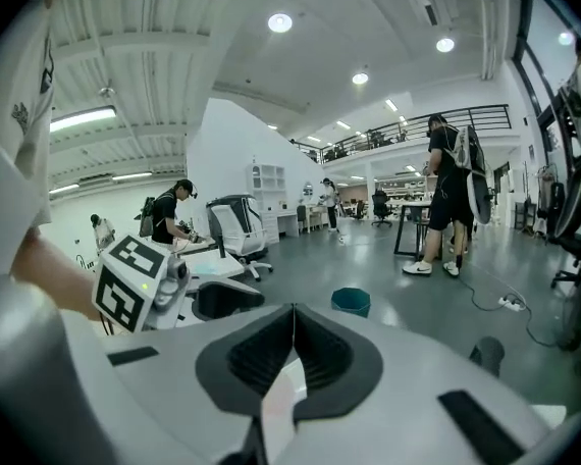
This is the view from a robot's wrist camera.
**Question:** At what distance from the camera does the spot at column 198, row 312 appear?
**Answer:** About 0.15 m.

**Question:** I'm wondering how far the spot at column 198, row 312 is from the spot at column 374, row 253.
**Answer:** approx 2.61 m

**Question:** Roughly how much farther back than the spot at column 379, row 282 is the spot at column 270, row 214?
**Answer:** 2.18 m behind.

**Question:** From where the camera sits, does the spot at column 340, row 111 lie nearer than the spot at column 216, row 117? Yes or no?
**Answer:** No

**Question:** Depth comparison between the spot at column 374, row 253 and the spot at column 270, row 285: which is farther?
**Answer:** I think the spot at column 374, row 253.

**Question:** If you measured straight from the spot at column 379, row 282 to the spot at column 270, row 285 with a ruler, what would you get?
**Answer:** ~1.20 m

